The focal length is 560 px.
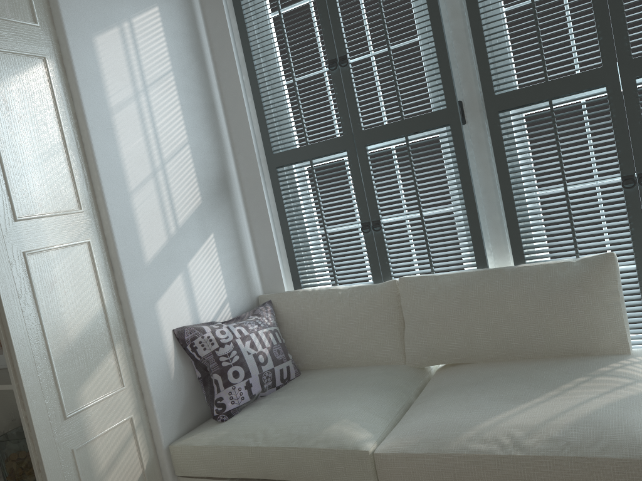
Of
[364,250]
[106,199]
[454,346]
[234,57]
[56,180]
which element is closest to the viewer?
[56,180]

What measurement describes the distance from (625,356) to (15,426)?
7.32 feet

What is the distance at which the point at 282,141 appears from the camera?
2.50m

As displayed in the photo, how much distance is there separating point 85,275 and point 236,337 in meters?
0.61

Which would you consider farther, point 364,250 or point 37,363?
point 364,250

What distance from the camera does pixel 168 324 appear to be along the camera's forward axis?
6.69ft

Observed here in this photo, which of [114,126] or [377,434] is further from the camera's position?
[114,126]

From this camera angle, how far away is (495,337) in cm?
196

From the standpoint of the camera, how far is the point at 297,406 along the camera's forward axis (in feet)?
6.40

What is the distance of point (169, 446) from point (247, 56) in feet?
5.28

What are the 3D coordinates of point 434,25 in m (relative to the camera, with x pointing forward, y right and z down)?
(2.04, 0.42, -0.79)

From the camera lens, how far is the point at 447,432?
155cm

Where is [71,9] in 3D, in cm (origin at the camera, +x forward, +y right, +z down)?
(186, -84, -77)

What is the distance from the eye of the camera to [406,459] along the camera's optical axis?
1.53 meters

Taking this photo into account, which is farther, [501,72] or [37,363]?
[501,72]

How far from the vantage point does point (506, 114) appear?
2.05 m

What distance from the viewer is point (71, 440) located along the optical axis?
167 centimetres

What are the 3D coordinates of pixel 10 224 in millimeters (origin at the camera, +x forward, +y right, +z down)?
(1605, -895, -46)

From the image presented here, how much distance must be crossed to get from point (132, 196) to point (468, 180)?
1.23 metres

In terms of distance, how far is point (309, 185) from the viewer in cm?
251

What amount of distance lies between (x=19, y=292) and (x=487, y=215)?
161 centimetres

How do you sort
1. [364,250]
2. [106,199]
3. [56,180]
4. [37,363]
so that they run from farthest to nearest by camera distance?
[364,250] → [106,199] → [56,180] → [37,363]

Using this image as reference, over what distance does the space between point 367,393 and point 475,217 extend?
30.0 inches
